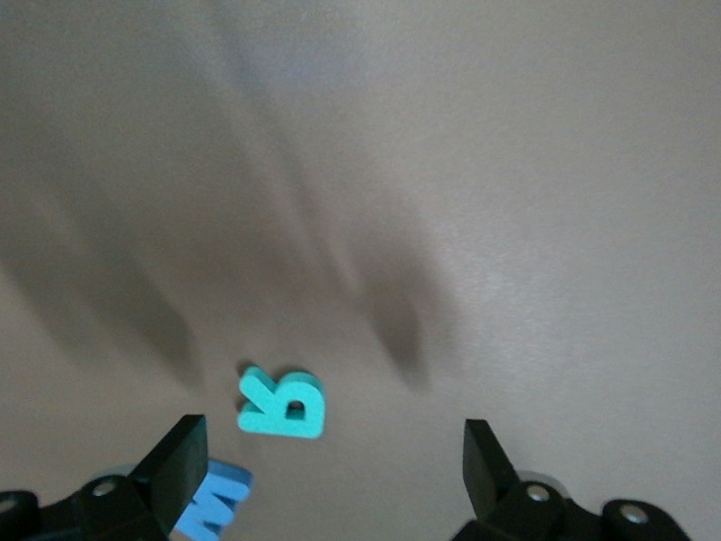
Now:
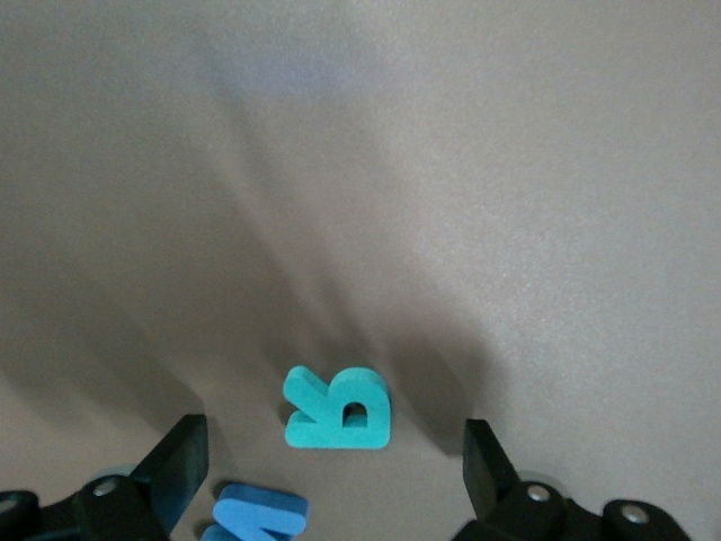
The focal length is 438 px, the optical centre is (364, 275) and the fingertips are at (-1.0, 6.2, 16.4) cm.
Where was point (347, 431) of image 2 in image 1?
[288, 422]
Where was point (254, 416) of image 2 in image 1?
[214, 403]
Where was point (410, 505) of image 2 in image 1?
[335, 484]
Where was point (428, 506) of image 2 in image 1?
[350, 485]
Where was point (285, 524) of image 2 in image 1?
[233, 492]
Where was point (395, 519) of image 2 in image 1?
[322, 492]
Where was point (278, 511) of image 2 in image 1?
[228, 480]
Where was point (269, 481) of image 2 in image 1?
[222, 456]
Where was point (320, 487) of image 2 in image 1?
[263, 463]
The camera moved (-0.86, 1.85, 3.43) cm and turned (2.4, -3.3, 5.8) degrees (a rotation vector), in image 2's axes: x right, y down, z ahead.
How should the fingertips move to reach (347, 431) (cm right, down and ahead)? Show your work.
Match in image 1: (288, 422)
Lens distortion: small
With the camera's turn undone = (288, 422) rotated by (-2.4, 3.3, -5.8) degrees = (329, 447)
Disparity in x = 329 - 347 = -18 px
Pixels from centre = 329 - 364 = -35 px
Depth = (focal length · move right - pixels from centre · move ahead) / disparity = (438 · (-0.86) - (-35) · 3.43) / (-18) = (-376.68 - (-120.05)) / (-18) = -256.63 / (-18) = 14.3 cm
Right of the camera = (x - centre x) · depth / focal length = (347 - 364) · 14.3 / 438 = -0.6 cm
Down from the camera = (y - centre y) · depth / focal length = (431 - 275) · 14.3 / 438 = 5.1 cm
Offset = (right, down, depth) - fingertips = (-0.6, 5.1, 14.3) - (-1.0, 6.2, 16.4) = (0.4, -1.1, -2.1) cm
Would the fingertips close on that exact spot? maybe
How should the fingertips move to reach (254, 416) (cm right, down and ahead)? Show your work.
Match in image 1: (214, 403)
Lens distortion: small
With the camera's turn undone = (214, 403) rotated by (-2.4, 3.3, -5.8) degrees = (254, 434)
Disparity in y = 434 - 416 = 18 px
Pixels from centre = 434 - 275 = 159 px
Depth = (focal length · move down - pixels from centre · move ahead) / disparity = (438 · 1.85 - 159 · 3.43) / 18 = (810.3 - 545.37) / 18 = 264.93 / 18 = 14.7 cm
Right of the camera = (x - centre x) · depth / focal length = (254 - 364) · 14.7 / 438 = -3.7 cm
Down from the camera = (y - centre y) · depth / focal length = (416 - 275) · 14.7 / 438 = 4.7 cm
Offset = (right, down, depth) - fingertips = (-3.7, 4.7, 14.7) - (-1.0, 6.2, 16.4) = (-2.7, -1.5, -1.7) cm
Would the fingertips close on that exact spot? maybe
